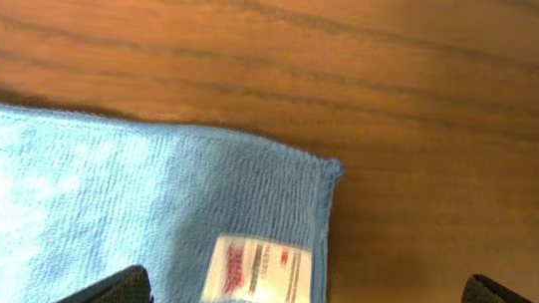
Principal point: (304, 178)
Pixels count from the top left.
How would the fingertips need to move, in m along the camera axes x forward, y right, z down, to reach the white label? Give x, y, z. (0.018, -0.015, -0.003)
